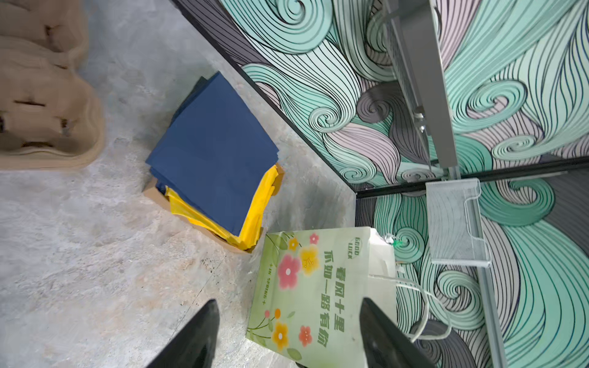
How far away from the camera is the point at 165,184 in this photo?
29.2 cm

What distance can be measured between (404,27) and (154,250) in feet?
1.596

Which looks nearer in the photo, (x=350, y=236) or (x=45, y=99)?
(x=45, y=99)

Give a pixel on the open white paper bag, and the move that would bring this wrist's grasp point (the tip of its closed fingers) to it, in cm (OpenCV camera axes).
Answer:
[318,287], offset (5.1, 11.2, 27.4)

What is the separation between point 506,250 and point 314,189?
637 mm

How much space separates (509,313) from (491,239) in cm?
20.4

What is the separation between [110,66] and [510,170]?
1.123 meters

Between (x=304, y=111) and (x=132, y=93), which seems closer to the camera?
(x=132, y=93)

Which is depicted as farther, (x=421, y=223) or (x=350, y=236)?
(x=421, y=223)

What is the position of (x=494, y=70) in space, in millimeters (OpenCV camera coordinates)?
(460, -250, 464)

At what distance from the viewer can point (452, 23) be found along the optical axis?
1.330ft

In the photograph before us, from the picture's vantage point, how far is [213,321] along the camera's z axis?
0.083m

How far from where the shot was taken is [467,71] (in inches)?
18.71

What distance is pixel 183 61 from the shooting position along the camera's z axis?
41.5cm

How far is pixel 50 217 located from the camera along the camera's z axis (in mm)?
252

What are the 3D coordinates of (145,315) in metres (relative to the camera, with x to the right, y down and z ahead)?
(-0.219, 0.177, 0.310)

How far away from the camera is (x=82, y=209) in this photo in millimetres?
275

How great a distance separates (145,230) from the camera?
1.070 feet
